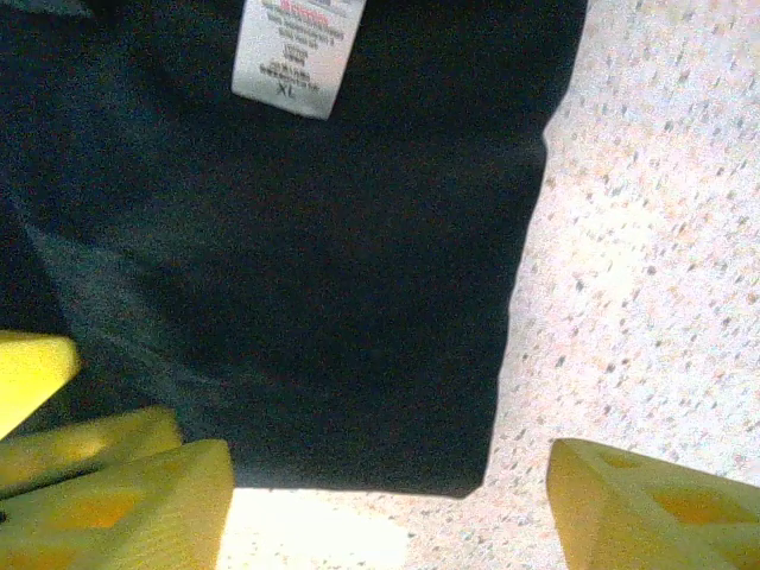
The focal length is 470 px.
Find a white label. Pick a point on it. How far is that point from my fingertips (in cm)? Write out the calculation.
Where the fingertips would meet: at (388, 462), depth ≈ 9.3 cm
White label: at (293, 42), depth ≈ 13.1 cm
Ahead = object depth - fingertip depth = 13.1 - 9.3 = 3.8 cm
Right of the fingertips ≈ -2.6 cm
Down from the fingertips ≈ -10.5 cm
Total distance = √(ahead² + right² + down²) = √(3.8² + (-2.6)² + (-10.5)²) = 11.5 cm
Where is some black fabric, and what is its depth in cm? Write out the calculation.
Location: (283, 278)
Edges: (35, 248), (521, 248)
Apparent span = 521 - 35 = 486 px
Physical span ≈ 16.9 cm
Depth = focal length × physical span / apparent span = 470 × 16.9 / 486 = 16.3 cm
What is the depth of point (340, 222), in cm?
15.1
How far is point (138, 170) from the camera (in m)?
0.14
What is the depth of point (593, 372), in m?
0.19
